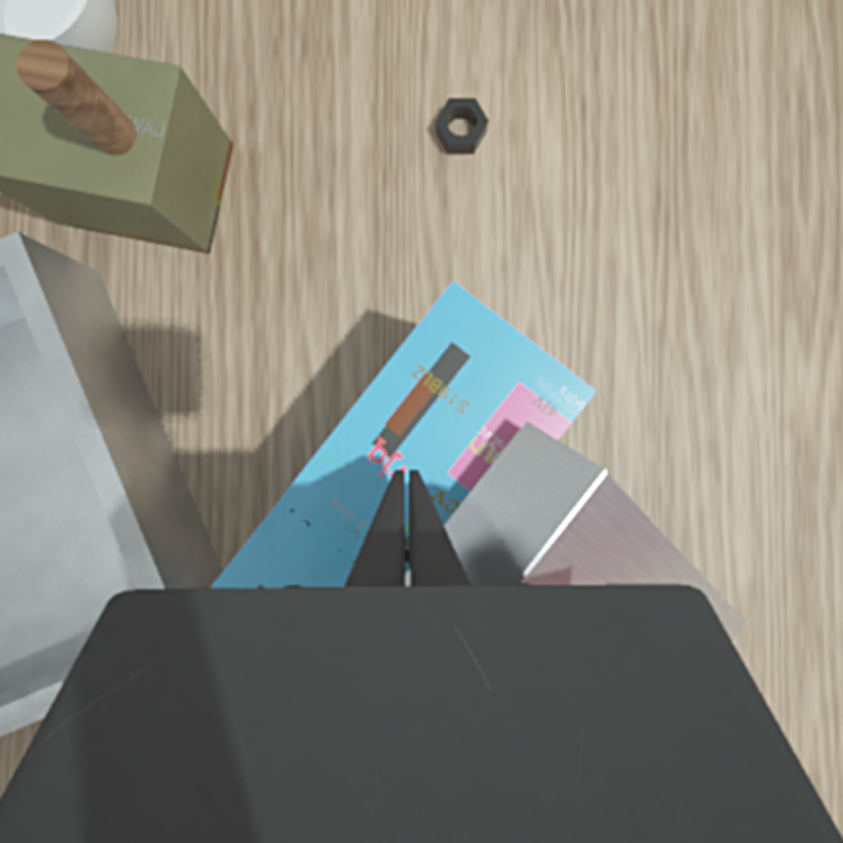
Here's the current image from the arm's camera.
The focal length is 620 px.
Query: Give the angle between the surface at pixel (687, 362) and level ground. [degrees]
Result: 0
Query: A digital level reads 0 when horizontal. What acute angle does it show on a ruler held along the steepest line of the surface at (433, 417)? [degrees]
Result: 0
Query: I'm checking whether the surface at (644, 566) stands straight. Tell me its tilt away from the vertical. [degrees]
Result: 46
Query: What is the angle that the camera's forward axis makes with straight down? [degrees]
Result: 2
